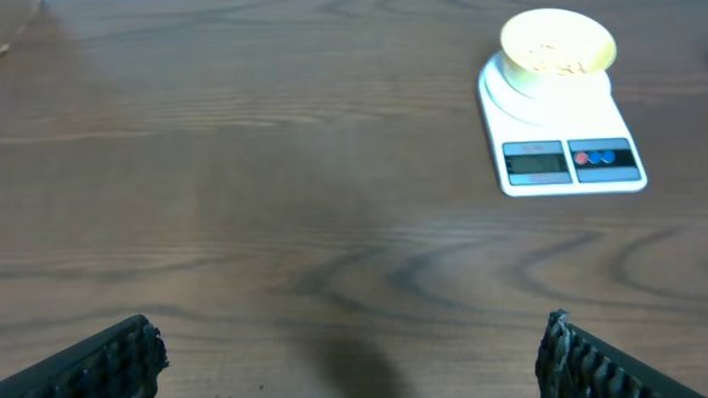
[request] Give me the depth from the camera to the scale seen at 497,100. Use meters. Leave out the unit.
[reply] 0.467
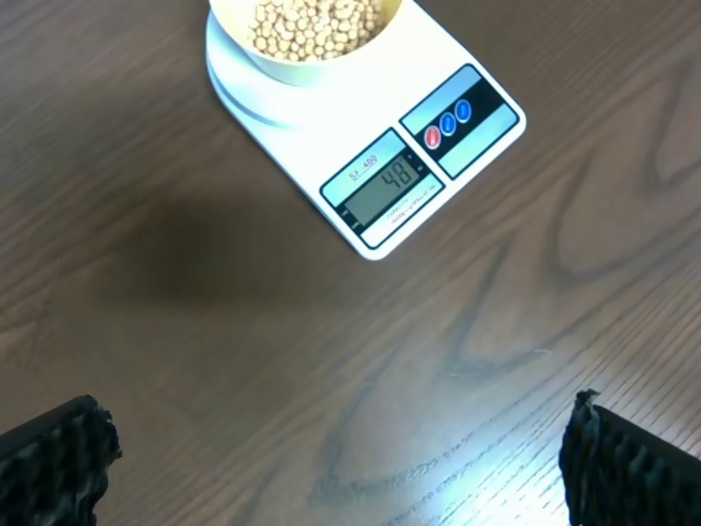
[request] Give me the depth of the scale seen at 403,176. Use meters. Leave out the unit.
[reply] 0.321
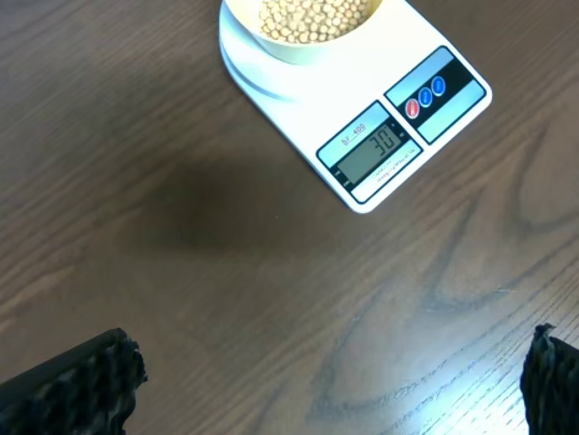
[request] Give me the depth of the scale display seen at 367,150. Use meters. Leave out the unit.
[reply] 0.313
